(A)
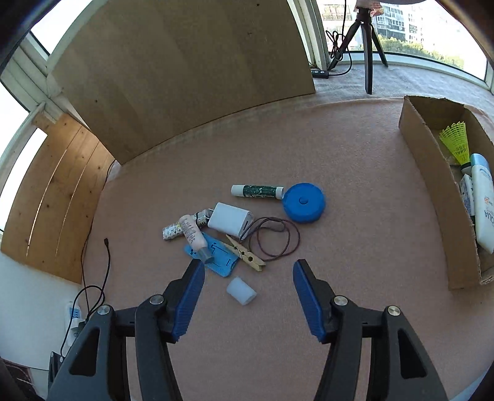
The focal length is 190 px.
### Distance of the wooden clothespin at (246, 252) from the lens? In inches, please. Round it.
8 inches.

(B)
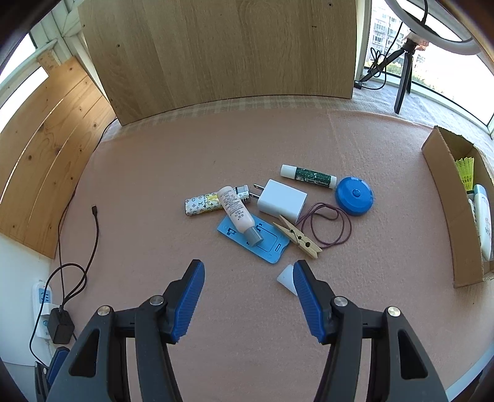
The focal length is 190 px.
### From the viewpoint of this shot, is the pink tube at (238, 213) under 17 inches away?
Yes.

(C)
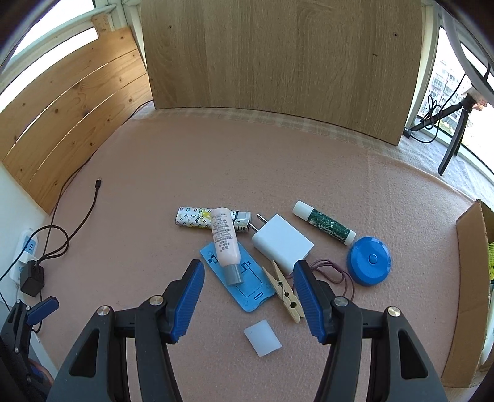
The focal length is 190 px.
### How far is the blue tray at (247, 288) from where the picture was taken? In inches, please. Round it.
6 inches.

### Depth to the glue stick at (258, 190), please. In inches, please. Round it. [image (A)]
9 inches.

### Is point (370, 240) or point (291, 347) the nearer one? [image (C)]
Point (291, 347).

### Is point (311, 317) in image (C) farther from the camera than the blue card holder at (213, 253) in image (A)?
No.

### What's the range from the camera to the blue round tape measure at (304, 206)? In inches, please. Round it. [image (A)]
8 inches.

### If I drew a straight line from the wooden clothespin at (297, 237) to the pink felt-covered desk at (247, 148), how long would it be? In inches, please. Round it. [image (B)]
6 inches.

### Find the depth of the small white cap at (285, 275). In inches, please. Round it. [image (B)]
7 inches.

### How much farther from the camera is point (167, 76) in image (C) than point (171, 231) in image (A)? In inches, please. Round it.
2 inches.

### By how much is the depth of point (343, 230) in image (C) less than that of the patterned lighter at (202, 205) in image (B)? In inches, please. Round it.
2 inches.

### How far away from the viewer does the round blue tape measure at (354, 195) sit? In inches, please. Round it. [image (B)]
8 inches.

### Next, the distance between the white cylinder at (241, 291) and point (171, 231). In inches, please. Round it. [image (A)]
6 inches.

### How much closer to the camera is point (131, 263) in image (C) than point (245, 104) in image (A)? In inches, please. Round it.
6 inches.

